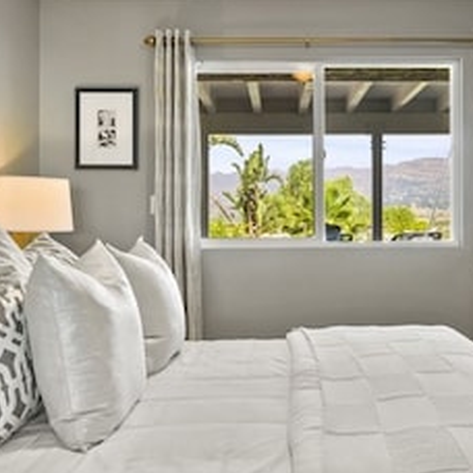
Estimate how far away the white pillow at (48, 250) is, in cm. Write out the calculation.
Edge pixels: (24, 253), (77, 256)
Actual span ≈ 20.6 cm
Apparent span = √((77 − 24)² + (256 − 253)²) = 53 px
Focal length ≈ 580 px
Depth = focal length × actual span ÷ apparent span = 580 × 20.6 ÷ 53 = 225.4 cm
